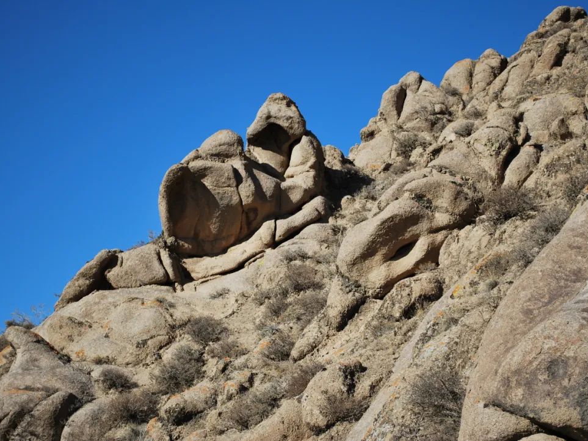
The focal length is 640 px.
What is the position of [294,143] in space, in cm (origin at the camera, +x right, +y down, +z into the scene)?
(0, -243, 2002)

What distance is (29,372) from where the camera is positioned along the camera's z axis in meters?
13.1

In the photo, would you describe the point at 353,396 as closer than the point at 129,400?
Yes

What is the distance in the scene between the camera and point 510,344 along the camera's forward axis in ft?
19.1

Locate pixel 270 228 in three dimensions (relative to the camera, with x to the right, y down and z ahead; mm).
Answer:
(-645, 223, 17226)

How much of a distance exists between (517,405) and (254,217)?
42.4ft

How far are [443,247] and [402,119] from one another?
12.8 m

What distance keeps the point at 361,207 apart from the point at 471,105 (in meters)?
6.55

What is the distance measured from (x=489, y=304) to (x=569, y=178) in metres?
4.36

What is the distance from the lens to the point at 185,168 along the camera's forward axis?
16.8m

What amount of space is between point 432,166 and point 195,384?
6.33 m

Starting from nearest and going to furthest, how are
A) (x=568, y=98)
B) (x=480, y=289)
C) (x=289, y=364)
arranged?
(x=480, y=289), (x=289, y=364), (x=568, y=98)

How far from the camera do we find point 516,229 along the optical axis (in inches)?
381

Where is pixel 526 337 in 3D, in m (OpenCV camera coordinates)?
(1.97, 0.99, 5.39)

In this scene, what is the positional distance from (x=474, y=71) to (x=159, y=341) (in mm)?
17434

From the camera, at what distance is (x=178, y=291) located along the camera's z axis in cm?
1652

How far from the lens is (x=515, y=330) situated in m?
5.94

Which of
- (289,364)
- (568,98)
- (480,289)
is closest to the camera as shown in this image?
(480,289)

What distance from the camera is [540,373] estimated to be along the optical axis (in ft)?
16.7

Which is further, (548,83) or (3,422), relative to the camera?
(548,83)

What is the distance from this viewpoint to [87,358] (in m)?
14.3

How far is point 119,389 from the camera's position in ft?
43.3

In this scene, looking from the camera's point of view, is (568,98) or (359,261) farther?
(568,98)
